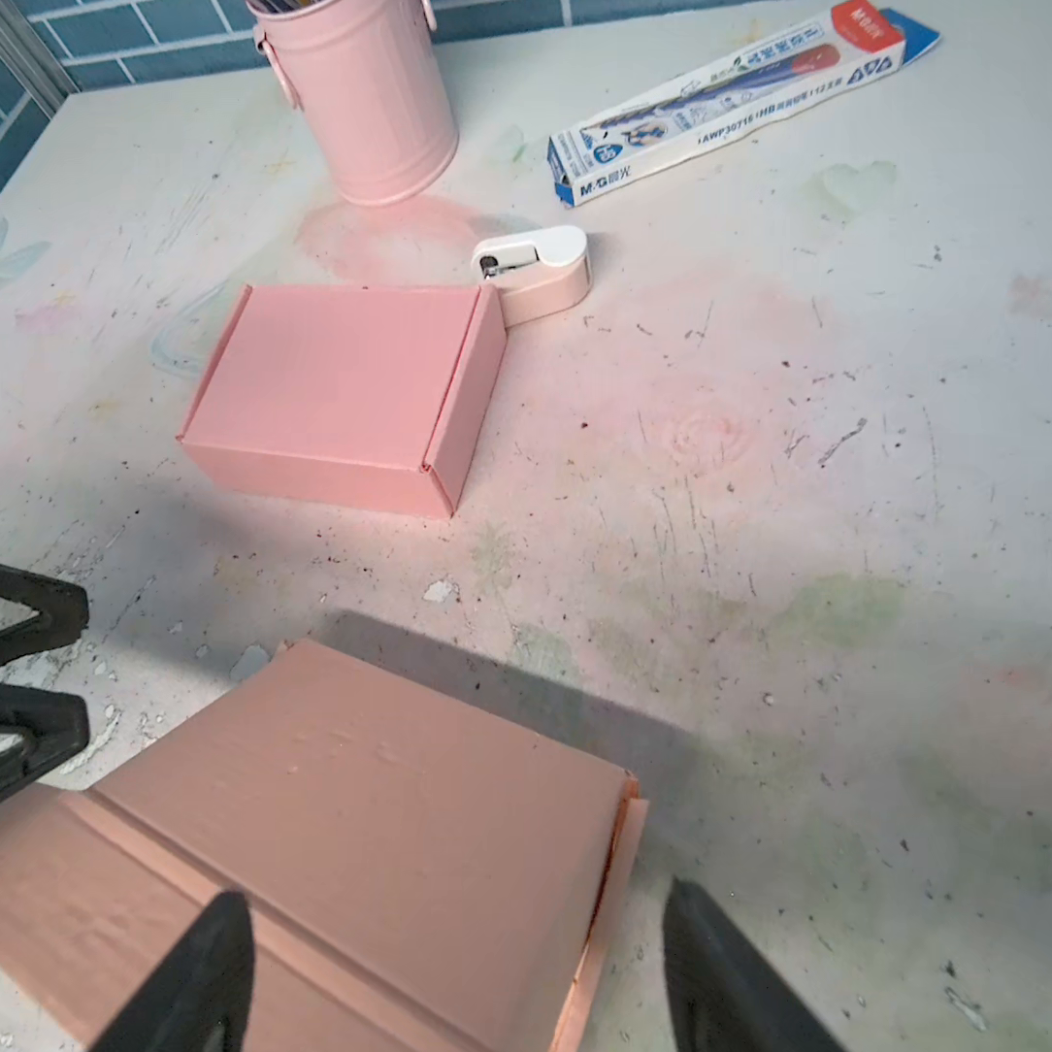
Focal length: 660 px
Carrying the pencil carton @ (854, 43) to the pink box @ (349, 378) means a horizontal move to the left in the frame.
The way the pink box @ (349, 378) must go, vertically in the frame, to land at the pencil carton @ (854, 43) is up.
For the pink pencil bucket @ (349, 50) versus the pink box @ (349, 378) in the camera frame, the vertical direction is up.
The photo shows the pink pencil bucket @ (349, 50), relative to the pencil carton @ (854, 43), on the left.
